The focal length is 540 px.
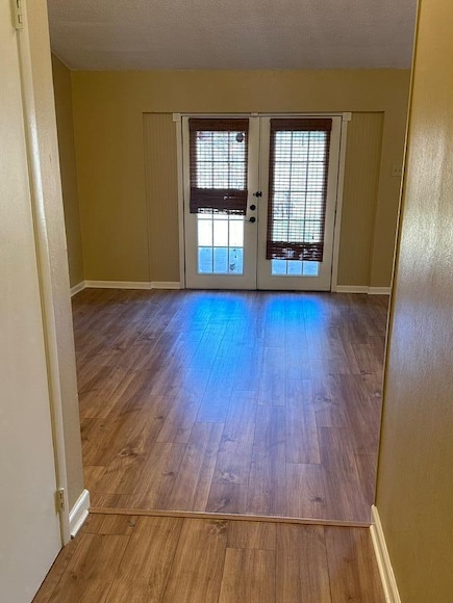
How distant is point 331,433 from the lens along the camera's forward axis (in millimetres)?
3035

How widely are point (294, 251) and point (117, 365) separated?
10.3 ft

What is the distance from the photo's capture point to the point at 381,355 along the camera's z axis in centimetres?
443

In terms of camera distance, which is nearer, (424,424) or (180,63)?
(424,424)

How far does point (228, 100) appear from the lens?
6.29 m

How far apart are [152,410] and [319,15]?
353 cm

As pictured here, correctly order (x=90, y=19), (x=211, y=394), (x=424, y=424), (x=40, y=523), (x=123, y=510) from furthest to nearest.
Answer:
(x=90, y=19) → (x=211, y=394) → (x=123, y=510) → (x=40, y=523) → (x=424, y=424)

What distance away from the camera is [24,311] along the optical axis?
1.71 meters

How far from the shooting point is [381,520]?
2.03m

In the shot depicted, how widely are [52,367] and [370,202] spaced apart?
5248 mm

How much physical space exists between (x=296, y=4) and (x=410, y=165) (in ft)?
10.8

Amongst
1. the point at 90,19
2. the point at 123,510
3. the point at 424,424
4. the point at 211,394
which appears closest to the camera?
the point at 424,424

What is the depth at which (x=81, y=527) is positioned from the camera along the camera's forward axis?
7.08 ft

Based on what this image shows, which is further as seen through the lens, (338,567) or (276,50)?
(276,50)

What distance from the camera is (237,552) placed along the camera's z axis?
202 cm

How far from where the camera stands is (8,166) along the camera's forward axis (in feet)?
5.27

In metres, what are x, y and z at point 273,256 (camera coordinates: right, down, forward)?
(0.57, -0.54, 6.61)

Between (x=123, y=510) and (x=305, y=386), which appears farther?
(x=305, y=386)

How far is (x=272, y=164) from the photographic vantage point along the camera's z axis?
20.9ft

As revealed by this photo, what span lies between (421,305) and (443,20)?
0.75 m

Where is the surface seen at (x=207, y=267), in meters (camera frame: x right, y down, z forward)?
(-0.23, -0.41, 6.77)

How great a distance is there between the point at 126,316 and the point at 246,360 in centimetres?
179

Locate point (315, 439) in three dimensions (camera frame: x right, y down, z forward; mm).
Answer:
(492, 770, 2955)
